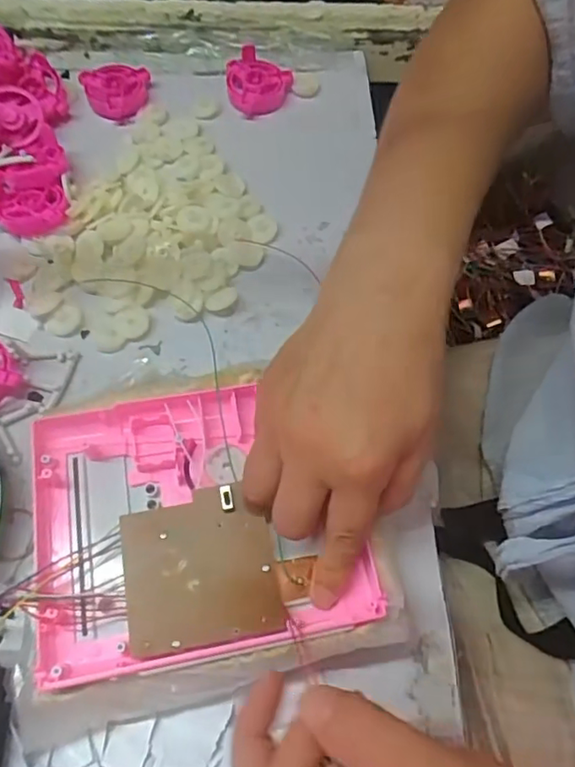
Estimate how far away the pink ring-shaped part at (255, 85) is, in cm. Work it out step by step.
Endpoints: (226, 65), (284, 103)
Physical size ≈ 5.7 cm
Size in the image = √((284 − 226)² + (103 − 65)²) = 69 px
Focal length ≈ 590 px
Distance from the camera = focal length × physical size / size in the image = 590 × 5.7 / 69 = 48.7 cm
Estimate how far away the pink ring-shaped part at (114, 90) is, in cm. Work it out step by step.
Endpoints: (79, 82), (151, 82)
Physical size ≈ 5.9 cm
Size in the image = 151 − 79 = 72 px
Distance from the camera = focal length × physical size / size in the image = 590 × 5.9 / 72 = 48.3 cm
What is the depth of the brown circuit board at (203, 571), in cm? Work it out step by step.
Endpoints: (124, 582), (274, 557)
Physical size ≈ 7.5 cm
Size in the image = √((274 − 124)² + (582 − 557)²) = 152 px
Distance from the camera = focal length × physical size / size in the image = 590 × 7.5 / 152 = 29.1 cm
